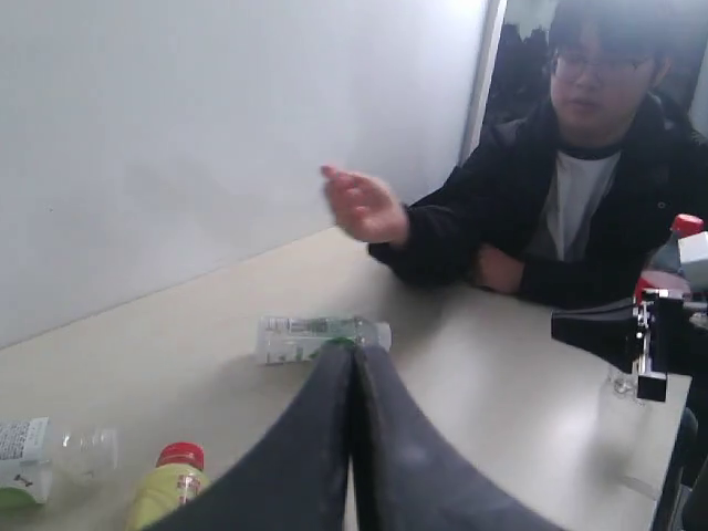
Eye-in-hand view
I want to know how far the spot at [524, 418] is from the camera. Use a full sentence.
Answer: The scene depth at the spot at [524, 418] is 0.658 m.
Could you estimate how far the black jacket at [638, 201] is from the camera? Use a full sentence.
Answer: Seen from the camera, the black jacket at [638, 201] lies at a depth of 0.881 m.
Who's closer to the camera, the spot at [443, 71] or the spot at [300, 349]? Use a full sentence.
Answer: Of the spot at [443, 71] and the spot at [300, 349], the camera is closer to the spot at [300, 349].
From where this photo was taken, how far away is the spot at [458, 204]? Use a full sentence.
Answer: The z-distance from the camera to the spot at [458, 204] is 0.973 m.
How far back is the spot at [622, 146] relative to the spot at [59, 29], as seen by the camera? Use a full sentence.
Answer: From the camera, the spot at [622, 146] is more distant than the spot at [59, 29] by 0.248 m.
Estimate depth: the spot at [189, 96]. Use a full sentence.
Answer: From where the picture was taken, the spot at [189, 96] is about 0.789 m away.
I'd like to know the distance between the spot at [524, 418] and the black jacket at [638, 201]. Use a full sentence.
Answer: A string stretched from the spot at [524, 418] to the black jacket at [638, 201] would measure 0.435 m.
